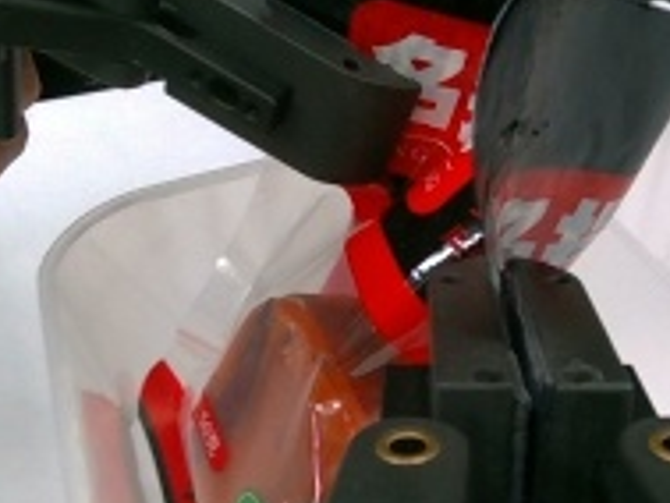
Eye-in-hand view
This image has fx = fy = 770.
Between the point at column 37, row 430 and the point at column 604, row 419, the one that comes first in depth is the point at column 604, row 419.
The z-distance from the camera to the point at column 529, row 143 is 9.4 centimetres.
The front-to-back separation from the point at column 650, row 47 back to the point at column 97, row 281 is 9.2 centimetres.
From the camera's viewpoint, the closer of the point at column 228, row 210 and the point at column 296, row 352 is the point at column 296, row 352.
